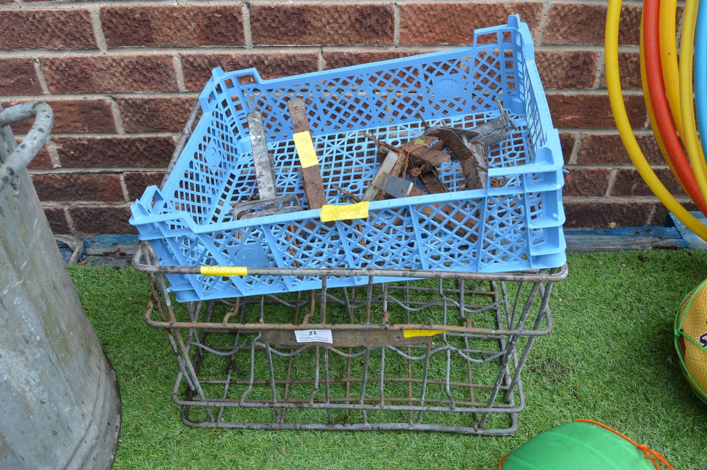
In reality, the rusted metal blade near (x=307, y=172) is 2.2 centimetres wide.
